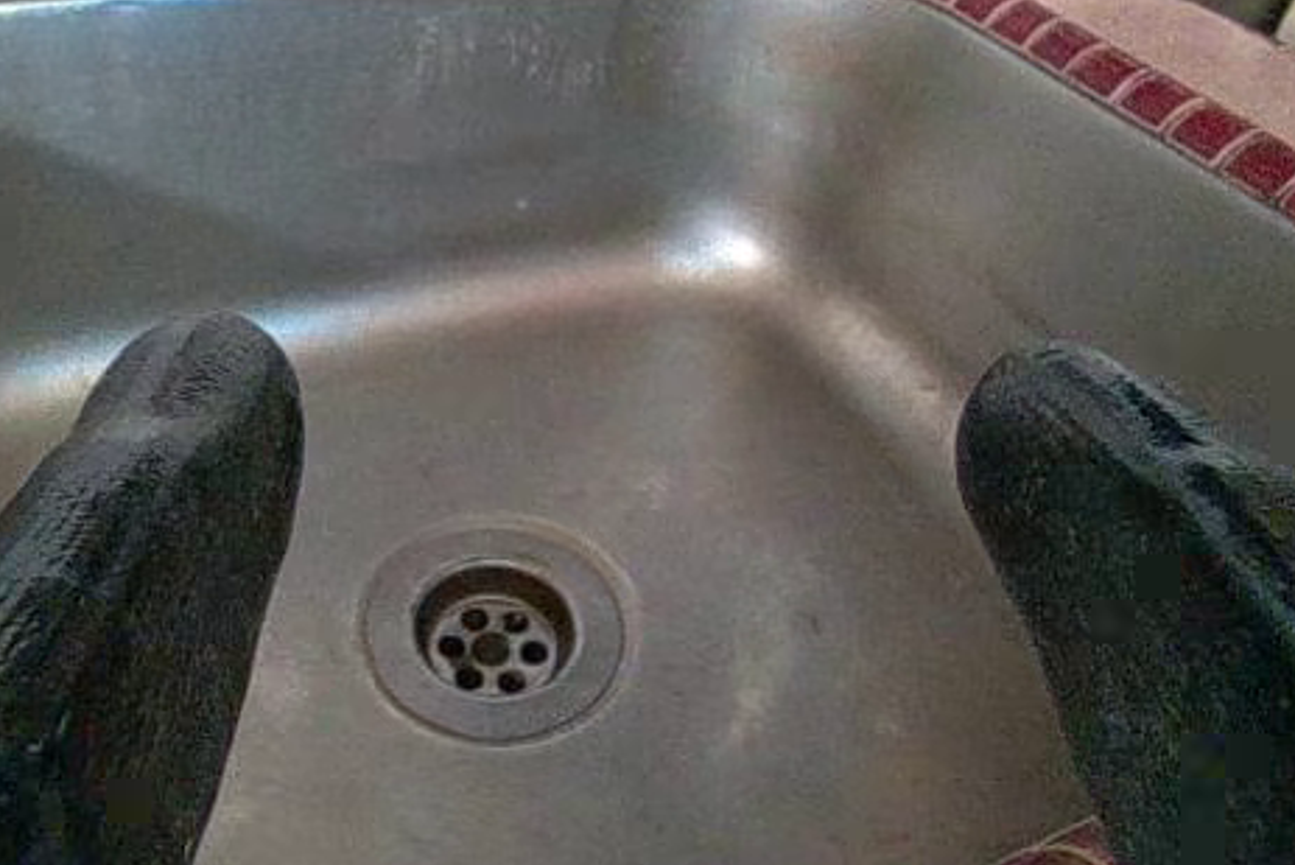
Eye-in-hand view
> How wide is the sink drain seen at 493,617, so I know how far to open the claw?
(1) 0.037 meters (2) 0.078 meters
2
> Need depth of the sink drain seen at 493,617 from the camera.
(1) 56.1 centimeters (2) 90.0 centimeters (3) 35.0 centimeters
3
